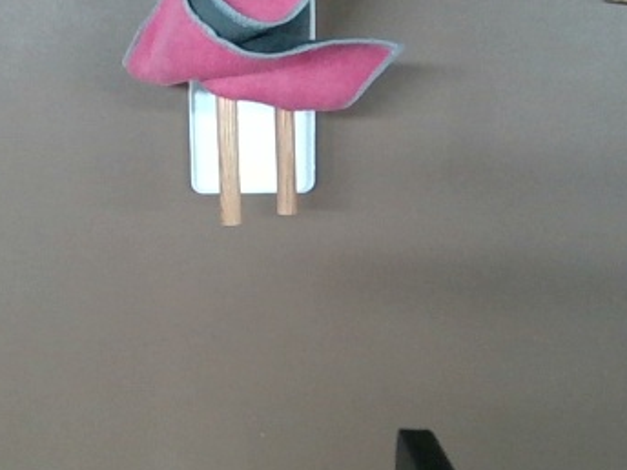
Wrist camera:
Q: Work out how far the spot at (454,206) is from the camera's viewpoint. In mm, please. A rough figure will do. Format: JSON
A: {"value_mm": 630}
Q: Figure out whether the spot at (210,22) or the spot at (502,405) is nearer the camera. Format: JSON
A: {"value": "spot at (210,22)"}
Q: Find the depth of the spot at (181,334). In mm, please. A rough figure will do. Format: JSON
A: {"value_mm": 642}
